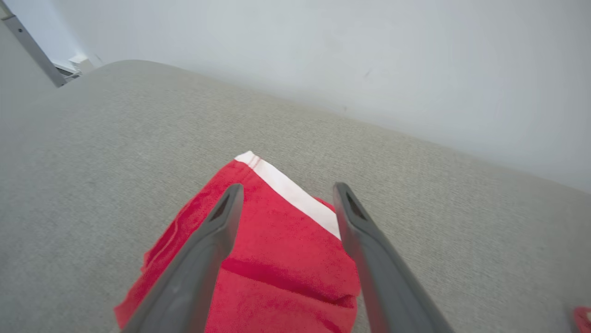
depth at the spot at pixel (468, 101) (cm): 39.9
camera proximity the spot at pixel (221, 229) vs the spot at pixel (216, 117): spot at pixel (221, 229)
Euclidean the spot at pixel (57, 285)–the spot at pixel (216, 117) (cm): 26.0
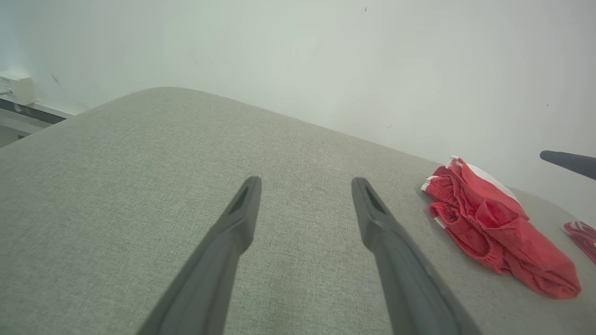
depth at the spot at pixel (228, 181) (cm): 25.7
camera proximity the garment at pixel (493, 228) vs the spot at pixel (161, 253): spot at pixel (161, 253)
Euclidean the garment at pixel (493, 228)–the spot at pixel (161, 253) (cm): 32.9
